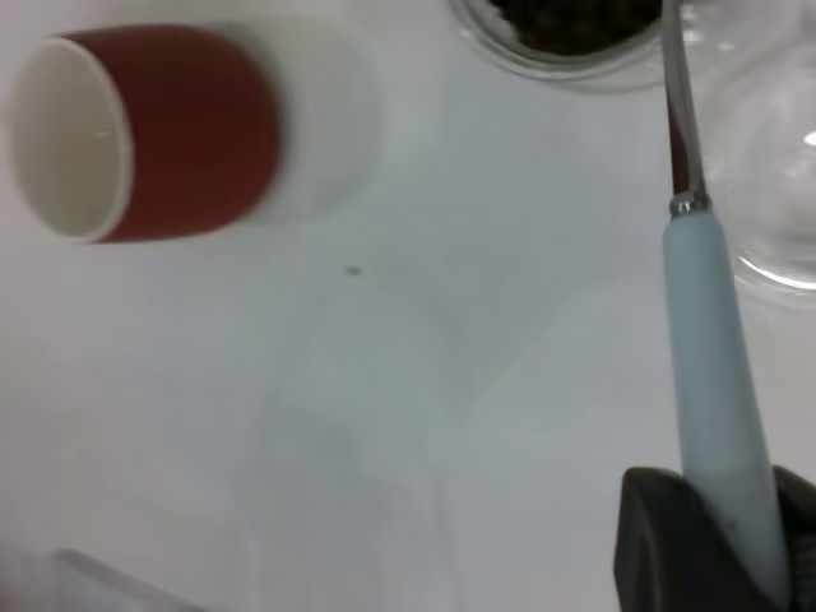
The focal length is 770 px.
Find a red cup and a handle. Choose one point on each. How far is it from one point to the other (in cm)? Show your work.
Red cup: pixel (145, 130), depth: about 28.9 cm
Handle: pixel (723, 449), depth: about 10.6 cm
Offset across the image: about 16.3 cm
Depth offset = 28.9 - 10.6 = 18.3 cm
Straight-line distance = sqrt(offset across the image^2 + depth offset^2) = sqrt(16.3^2 + 18.3^2) = 24.5 cm
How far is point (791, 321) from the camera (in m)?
0.271
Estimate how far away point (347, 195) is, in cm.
35.0
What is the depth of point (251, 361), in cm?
41.1
